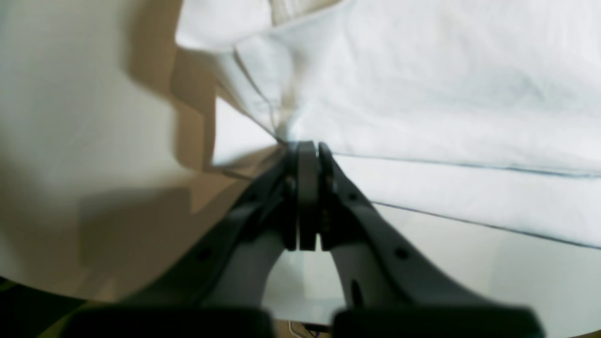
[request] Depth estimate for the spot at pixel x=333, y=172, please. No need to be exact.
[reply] 100 mm
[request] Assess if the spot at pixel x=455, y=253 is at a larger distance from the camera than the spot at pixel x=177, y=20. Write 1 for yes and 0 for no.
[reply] 1
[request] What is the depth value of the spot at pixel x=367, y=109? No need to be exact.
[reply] 130 mm
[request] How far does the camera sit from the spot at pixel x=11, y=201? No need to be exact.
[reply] 130 mm
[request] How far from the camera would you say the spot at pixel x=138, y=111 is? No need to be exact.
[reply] 126 mm
